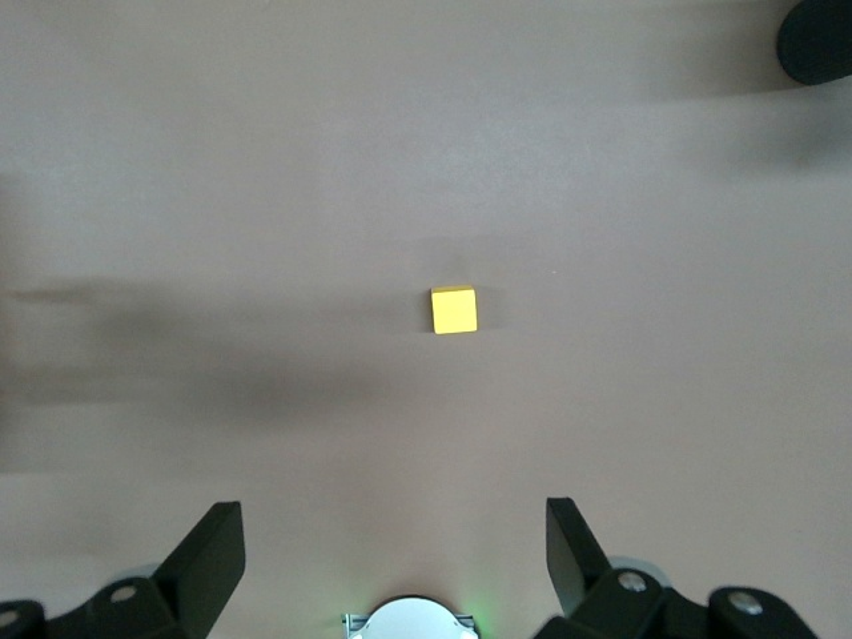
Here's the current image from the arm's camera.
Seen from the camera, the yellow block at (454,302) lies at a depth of 23 in.
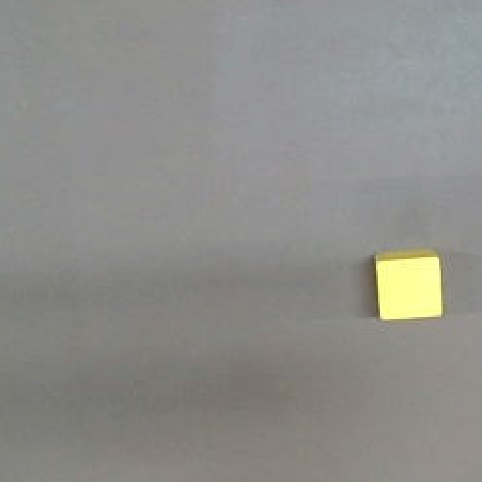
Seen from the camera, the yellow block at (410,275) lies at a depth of 24 in.
